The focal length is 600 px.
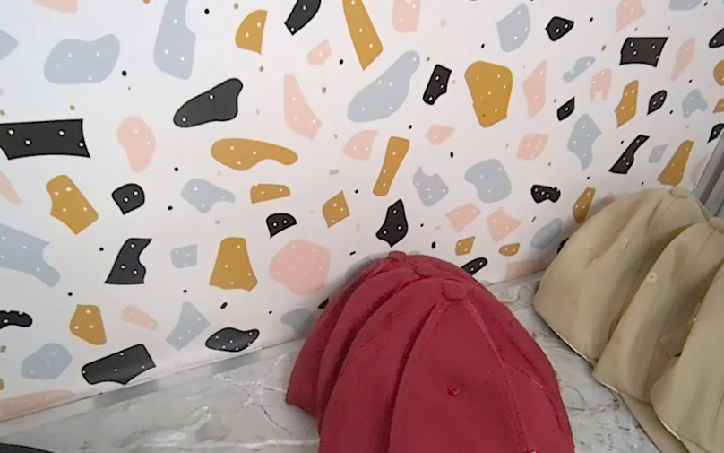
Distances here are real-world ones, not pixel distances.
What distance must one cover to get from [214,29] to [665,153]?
48.7 centimetres

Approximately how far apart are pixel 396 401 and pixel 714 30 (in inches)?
17.99

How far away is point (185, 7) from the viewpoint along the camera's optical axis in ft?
1.267

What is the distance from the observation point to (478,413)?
374 mm

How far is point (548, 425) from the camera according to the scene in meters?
0.407

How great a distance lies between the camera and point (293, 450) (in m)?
0.442

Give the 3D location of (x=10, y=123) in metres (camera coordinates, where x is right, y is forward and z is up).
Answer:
(-0.209, 0.370, 0.053)

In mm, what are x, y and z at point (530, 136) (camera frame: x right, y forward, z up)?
(150, 566, 67)

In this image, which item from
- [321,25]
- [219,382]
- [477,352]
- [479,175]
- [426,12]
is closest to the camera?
[477,352]

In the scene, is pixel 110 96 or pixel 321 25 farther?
pixel 321 25

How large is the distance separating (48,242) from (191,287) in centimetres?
11.1

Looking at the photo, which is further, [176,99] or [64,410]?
[64,410]

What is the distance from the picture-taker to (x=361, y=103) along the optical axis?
47.1cm

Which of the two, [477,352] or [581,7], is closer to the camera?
[477,352]

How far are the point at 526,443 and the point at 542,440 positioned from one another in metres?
0.036

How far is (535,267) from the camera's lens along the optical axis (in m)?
0.665

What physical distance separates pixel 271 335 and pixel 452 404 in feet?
0.732

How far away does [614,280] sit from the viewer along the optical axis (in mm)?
525

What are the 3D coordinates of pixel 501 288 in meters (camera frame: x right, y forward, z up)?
(0.143, 0.624, -0.065)

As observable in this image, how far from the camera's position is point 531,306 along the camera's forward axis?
1.966 ft

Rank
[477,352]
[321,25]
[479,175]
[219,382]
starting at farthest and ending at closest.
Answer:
1. [479,175]
2. [219,382]
3. [321,25]
4. [477,352]

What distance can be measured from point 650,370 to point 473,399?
0.598ft

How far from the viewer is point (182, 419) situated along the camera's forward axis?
0.455 m
